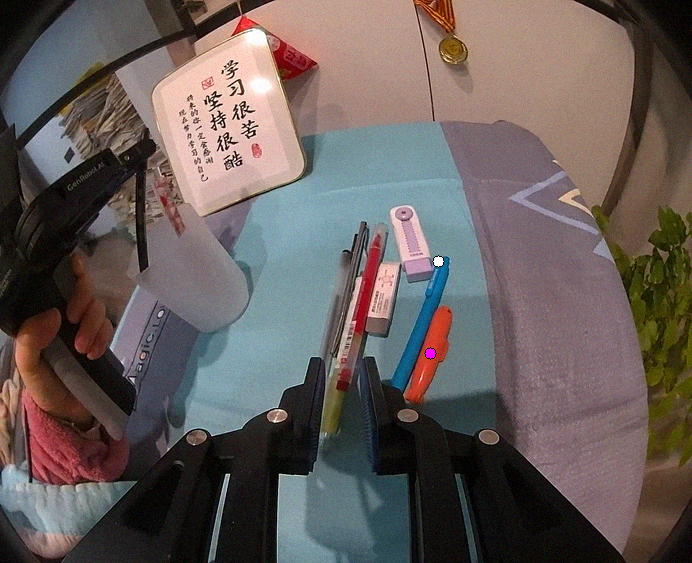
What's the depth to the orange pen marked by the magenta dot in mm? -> ~157 mm
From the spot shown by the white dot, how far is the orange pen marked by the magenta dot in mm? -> ~81 mm
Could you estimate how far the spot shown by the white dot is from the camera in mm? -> ~203 mm
